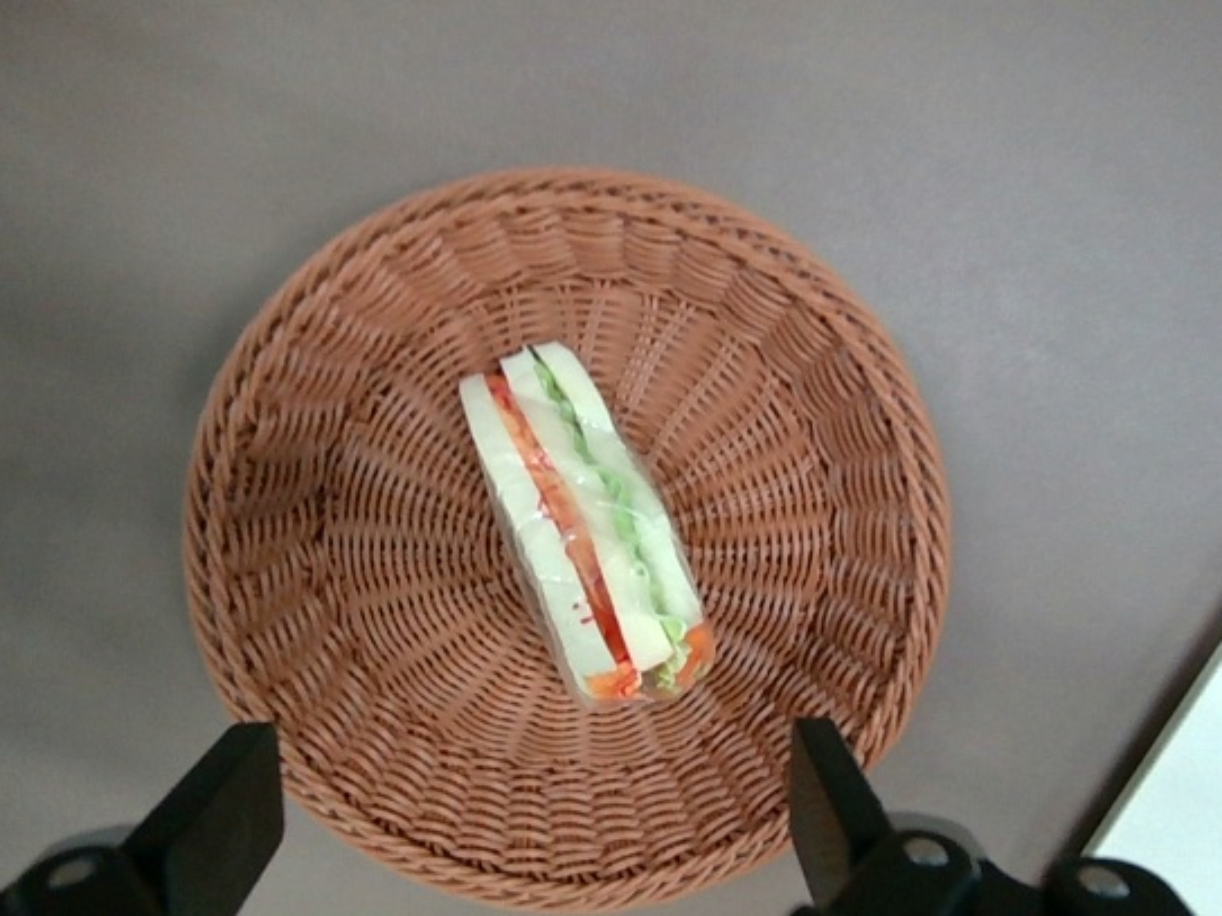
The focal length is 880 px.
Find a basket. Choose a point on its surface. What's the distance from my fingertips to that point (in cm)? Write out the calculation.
Where the fingertips would meet: pixel (580, 723), depth ≈ 16.3 cm
Basket: pixel (349, 570), depth ≈ 37.3 cm
Forward = object depth - fingertip depth = 37.3 - 16.3 = 21.0 cm
Right of the fingertips ≈ -11.4 cm
Down from the fingertips ≈ 0.2 cm
Total distance = √(forward² + right² + down²) = √(21.0² + (-11.4)² + 0.2²) = 23.9 cm
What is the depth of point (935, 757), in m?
0.407
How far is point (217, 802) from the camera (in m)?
0.123
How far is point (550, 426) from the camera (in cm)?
31.7
